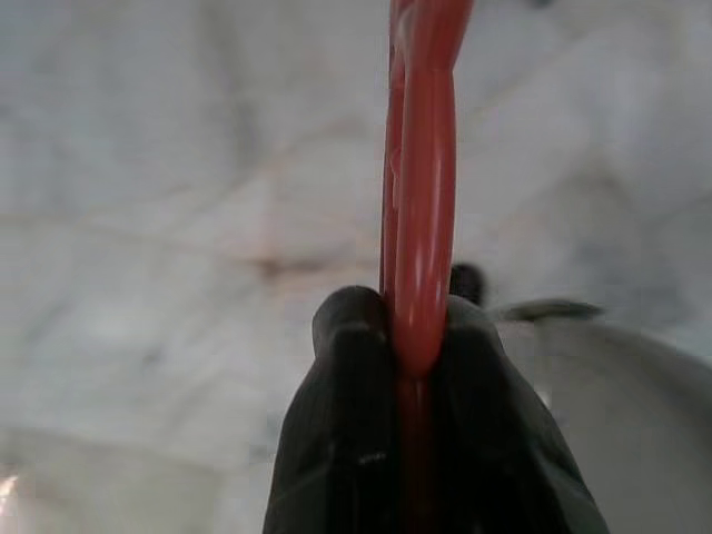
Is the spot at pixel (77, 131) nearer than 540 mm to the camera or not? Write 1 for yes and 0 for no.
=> 0
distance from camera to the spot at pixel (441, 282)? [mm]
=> 68
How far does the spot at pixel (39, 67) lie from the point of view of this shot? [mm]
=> 772
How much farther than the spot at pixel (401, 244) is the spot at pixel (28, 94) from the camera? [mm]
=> 702
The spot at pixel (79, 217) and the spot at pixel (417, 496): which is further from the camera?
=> spot at pixel (79, 217)
